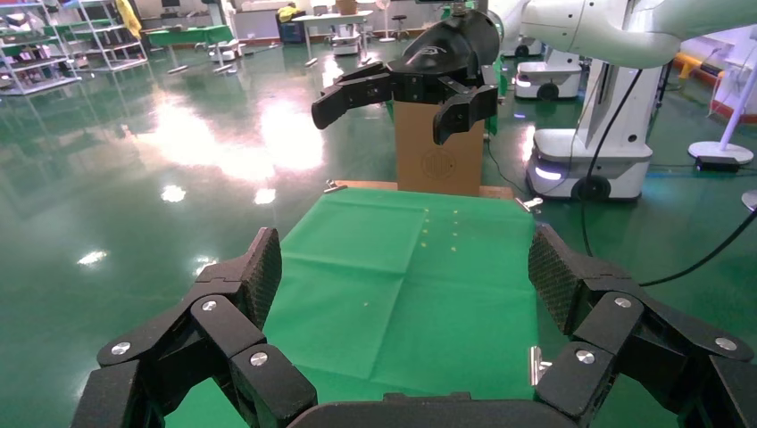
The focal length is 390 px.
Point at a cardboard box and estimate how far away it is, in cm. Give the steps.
Location: (437, 168)
Edges: (396, 145), (482, 152)
Size in the image = √((482 - 396)² + (152 - 145)²) = 86 px
Real size ≈ 39.5 cm
Depth = focal length · real size / size in the image = 390 · 39.5 / 86 = 179.1 cm
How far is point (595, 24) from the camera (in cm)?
52.2
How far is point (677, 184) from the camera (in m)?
2.364
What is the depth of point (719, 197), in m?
2.227
